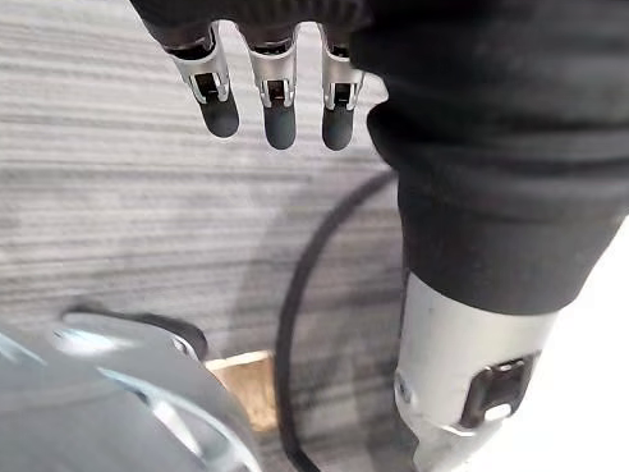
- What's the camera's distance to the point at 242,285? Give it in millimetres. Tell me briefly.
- Measured from the camera, the point at 242,285 is 578mm away.
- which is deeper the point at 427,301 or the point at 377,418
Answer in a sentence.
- When the point at 427,301 and the point at 377,418 are compared by camera distance, the farther is the point at 377,418.
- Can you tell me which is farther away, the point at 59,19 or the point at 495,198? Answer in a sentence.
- For the point at 59,19 versus the point at 495,198, the deeper object is the point at 59,19.
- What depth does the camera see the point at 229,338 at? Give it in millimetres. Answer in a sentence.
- The distance between the lens and the point at 229,338 is 568mm.
